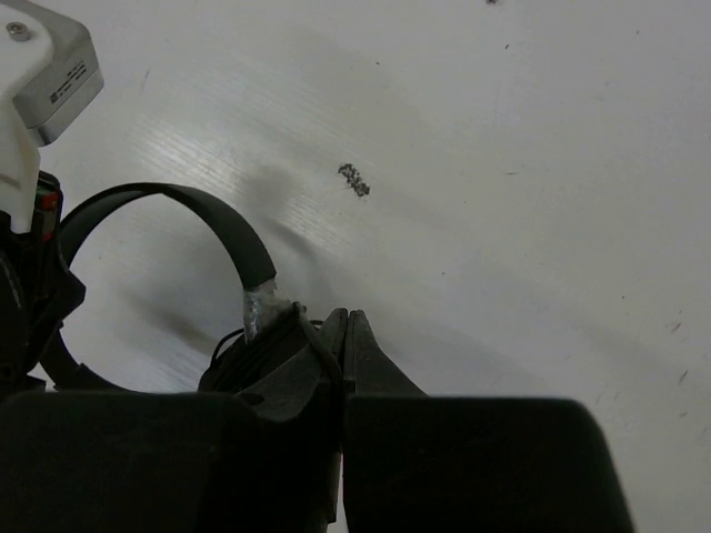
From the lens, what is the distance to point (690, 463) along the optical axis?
1.056 ft

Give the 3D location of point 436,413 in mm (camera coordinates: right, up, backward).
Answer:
(5, -11, -33)

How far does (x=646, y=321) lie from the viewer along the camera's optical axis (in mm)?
320

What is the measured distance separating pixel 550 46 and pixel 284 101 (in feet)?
0.655

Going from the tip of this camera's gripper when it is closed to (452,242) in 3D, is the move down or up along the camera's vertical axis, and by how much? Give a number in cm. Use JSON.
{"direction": "up", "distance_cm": 3.4}

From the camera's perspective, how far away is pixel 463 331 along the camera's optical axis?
323 mm

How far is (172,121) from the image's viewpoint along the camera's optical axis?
0.323 metres

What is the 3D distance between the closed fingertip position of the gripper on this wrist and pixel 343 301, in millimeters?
175

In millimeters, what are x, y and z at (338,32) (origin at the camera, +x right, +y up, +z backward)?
(-20, 170, -320)

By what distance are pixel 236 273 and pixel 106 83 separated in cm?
17.2

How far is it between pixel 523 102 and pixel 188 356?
0.313 meters

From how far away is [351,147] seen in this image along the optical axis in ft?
1.054

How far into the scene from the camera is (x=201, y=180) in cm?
32.3

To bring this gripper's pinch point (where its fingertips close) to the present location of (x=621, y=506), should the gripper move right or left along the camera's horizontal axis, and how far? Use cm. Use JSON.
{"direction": "right", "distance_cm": 2.4}

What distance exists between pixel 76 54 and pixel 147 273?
0.688ft

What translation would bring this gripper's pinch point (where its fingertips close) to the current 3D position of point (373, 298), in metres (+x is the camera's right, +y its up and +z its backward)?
(0.012, -0.007, -0.174)

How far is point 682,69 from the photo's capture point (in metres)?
0.316

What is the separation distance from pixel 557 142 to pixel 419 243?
0.412 ft

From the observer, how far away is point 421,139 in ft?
1.051

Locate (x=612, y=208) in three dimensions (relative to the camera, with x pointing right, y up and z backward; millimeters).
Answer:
(182, 41, -319)

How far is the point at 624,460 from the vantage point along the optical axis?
323 mm

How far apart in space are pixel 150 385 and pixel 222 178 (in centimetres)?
16.7
